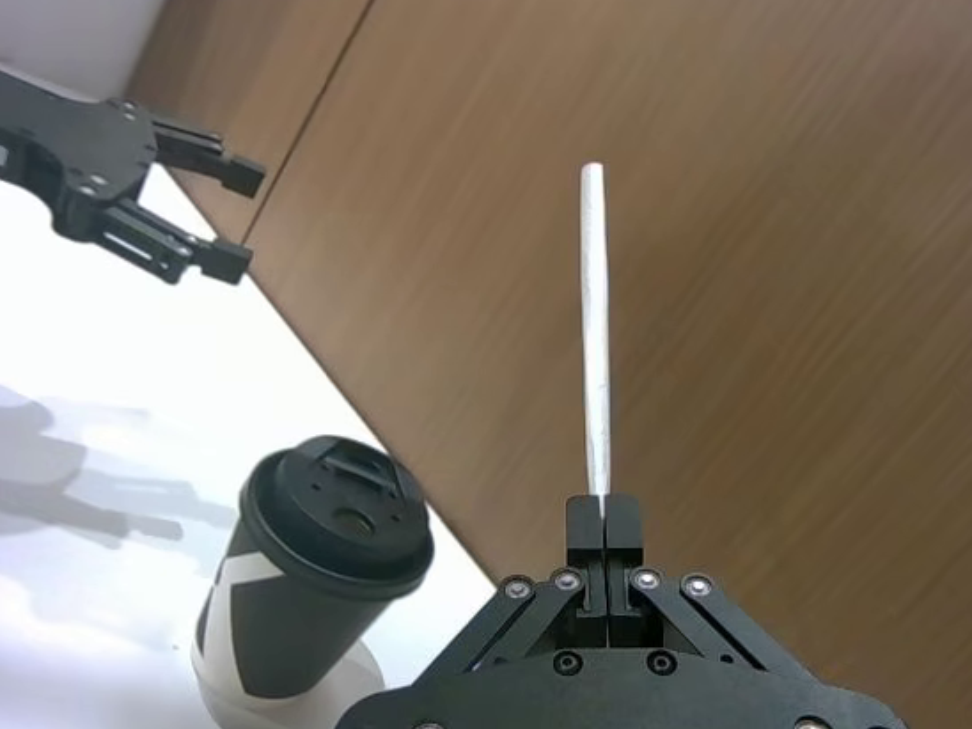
<question>Before the grasp: does the black domed lid fit within a 20 centimetres grip aperture? Return a boolean.</question>
<answer>True</answer>
<question>What's the depth to the black domed lid?</question>
<answer>Around 29.1 centimetres</answer>
